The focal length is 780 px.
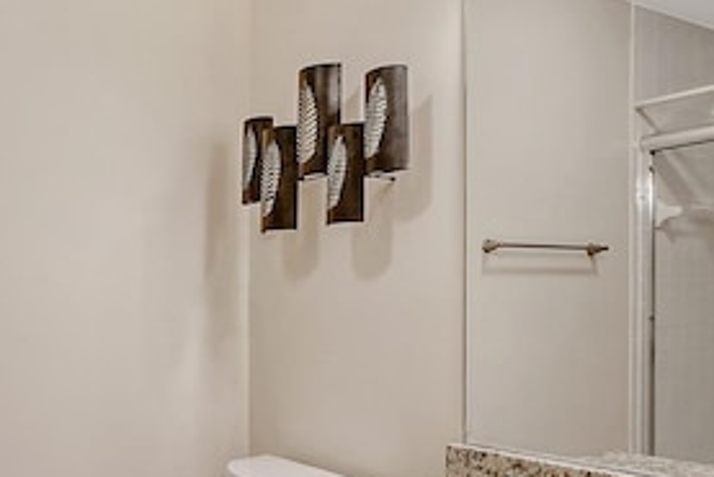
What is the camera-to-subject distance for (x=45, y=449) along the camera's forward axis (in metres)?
1.84

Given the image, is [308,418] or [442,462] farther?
[308,418]

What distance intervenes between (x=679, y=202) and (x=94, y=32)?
1422 mm

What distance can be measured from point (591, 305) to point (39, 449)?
4.28 feet

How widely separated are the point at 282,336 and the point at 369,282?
38 centimetres

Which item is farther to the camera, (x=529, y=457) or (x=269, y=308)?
(x=269, y=308)

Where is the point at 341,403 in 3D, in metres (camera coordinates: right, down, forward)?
(-0.05, 0.41, 1.94)

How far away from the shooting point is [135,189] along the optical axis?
6.72 ft

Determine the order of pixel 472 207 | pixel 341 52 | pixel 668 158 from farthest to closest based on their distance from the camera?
pixel 341 52 → pixel 472 207 → pixel 668 158

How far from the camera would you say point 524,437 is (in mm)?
1564

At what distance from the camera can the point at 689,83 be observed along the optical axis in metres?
1.39

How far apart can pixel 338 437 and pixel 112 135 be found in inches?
38.3

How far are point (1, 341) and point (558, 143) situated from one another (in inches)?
51.8

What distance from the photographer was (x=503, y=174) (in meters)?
1.65

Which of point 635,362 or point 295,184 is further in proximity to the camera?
point 295,184

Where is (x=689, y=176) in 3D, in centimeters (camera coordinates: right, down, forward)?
(52, -10, 139)

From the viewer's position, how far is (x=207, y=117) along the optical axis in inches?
87.2

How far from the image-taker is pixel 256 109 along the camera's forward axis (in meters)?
2.30

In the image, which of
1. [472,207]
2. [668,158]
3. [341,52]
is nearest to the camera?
[668,158]

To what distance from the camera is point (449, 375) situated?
170 cm

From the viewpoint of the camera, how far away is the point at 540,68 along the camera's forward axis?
5.33 ft

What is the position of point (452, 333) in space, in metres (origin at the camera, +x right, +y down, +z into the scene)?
(0.19, 0.20, 1.70)

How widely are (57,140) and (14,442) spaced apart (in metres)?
0.76
